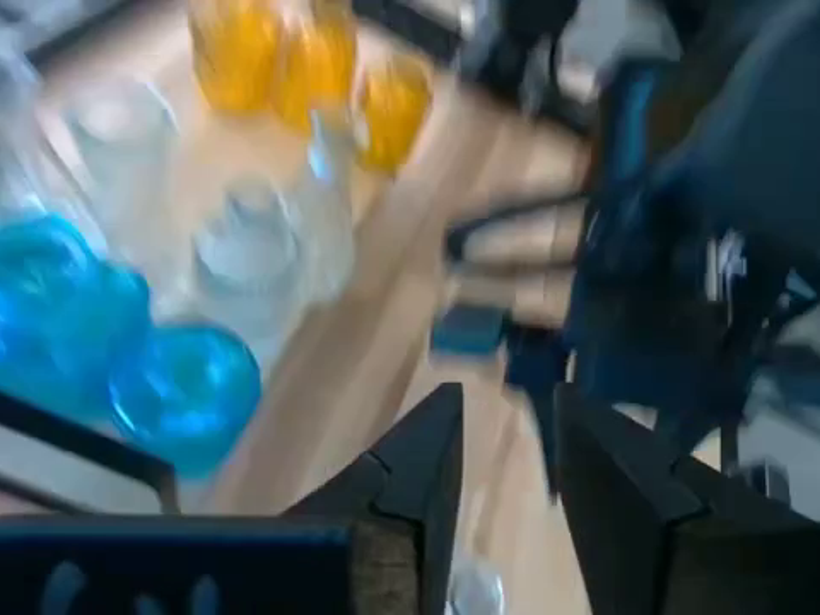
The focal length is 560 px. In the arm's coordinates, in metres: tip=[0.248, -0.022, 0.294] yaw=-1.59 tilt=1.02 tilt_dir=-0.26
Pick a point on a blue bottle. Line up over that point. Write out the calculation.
Blue bottle: at (185, 385)
Spot straight below the gripper: (299, 614)
Gap right in the image: about -0.083 m
Gap up in the image: about 0.074 m
Image right, in the arm's axes = (cos(yaw), sin(yaw)) = (cos(-1.59), sin(-1.59)) = (-0.019, -1.000)
Image up, in the arm's axes = (-sin(yaw), cos(yaw)) = (1.000, -0.019)
Move = gap right * image right + gap up * image up = -0.083 * (-0.019, -1.000) + 0.074 * (1.000, -0.019) = (0.076, 0.082) m
Target = tip + move = (0.248, -0.022) + (0.076, 0.082) = (0.324, 0.060) m
Length of the move = sqrt(0.076^2 + 0.082^2) = 0.112 m
Already lined up (within 0.02 m)? 0.112 >= 0.02, so no
